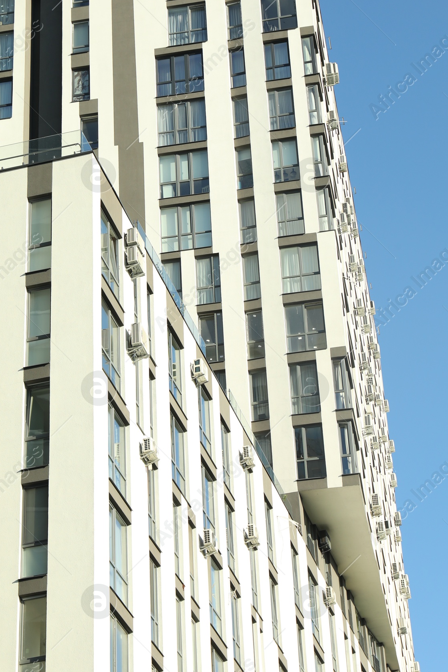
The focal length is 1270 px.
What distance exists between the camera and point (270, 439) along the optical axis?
63974 mm

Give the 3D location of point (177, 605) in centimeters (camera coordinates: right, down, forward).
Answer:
(-157, 897, 4287)

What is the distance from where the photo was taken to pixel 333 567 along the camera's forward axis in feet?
229

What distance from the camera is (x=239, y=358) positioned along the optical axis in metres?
66.2

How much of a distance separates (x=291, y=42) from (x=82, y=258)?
1463 inches

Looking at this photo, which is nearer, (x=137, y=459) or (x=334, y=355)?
(x=137, y=459)

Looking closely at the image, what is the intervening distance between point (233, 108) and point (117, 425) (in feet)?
121

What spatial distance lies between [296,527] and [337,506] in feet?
13.1

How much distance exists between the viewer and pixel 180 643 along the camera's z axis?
4233 centimetres

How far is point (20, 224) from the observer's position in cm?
4114

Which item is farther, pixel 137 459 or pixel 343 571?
pixel 343 571

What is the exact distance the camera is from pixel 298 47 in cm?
7274

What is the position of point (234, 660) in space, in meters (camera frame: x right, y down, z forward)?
(0.39, 12.18, 48.38)

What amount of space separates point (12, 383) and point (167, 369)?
9.26m

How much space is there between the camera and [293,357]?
214 feet

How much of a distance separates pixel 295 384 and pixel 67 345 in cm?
2772

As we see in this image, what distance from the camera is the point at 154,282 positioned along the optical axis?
152ft

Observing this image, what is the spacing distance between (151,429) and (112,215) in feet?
24.1

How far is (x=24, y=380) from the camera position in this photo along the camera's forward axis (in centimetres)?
3823

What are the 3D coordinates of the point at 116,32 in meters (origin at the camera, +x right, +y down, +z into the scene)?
(-6.52, -18.42, 76.64)
